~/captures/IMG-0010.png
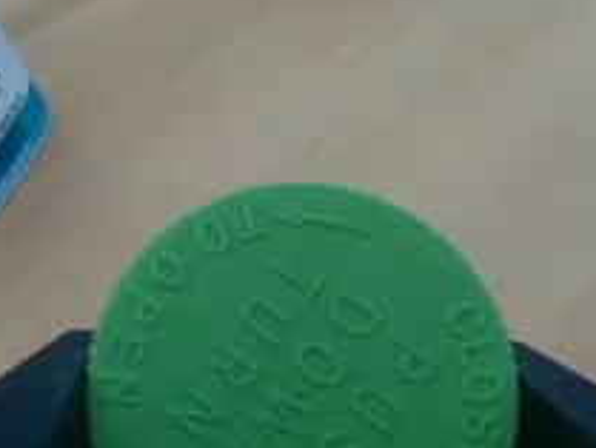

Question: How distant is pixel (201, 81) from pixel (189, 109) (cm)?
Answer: 0.7 cm

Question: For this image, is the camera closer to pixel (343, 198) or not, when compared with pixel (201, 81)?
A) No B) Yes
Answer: B)

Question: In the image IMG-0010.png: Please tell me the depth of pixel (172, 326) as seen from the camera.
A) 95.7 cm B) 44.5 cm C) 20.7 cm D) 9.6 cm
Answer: D)

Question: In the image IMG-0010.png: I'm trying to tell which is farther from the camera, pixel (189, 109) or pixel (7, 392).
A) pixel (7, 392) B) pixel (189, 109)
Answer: B)

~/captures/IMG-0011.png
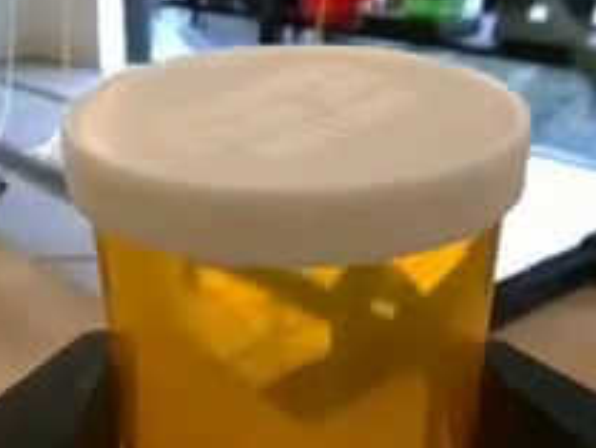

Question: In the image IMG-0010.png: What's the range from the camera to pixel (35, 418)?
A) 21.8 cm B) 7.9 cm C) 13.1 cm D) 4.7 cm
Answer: B)

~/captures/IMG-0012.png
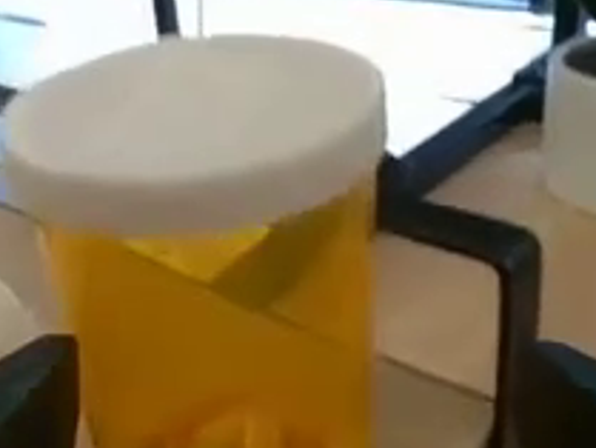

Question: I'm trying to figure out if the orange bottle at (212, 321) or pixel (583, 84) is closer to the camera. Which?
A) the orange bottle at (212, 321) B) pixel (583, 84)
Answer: A)

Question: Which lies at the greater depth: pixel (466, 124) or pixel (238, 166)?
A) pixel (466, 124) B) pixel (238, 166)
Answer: A)

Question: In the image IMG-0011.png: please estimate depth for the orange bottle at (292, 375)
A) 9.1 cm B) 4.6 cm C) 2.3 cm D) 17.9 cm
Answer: A)

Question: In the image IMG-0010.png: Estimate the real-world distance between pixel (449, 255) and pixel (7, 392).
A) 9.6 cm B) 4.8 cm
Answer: B)

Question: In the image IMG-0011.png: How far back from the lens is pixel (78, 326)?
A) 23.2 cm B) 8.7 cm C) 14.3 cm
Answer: A)

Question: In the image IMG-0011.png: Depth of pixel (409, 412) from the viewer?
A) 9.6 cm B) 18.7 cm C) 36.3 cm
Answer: A)

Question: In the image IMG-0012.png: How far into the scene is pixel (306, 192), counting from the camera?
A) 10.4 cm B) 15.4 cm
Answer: A)

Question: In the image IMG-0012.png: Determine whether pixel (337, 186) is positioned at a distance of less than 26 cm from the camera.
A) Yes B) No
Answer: A)

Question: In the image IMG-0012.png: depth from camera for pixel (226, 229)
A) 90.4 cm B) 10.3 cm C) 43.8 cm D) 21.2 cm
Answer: B)

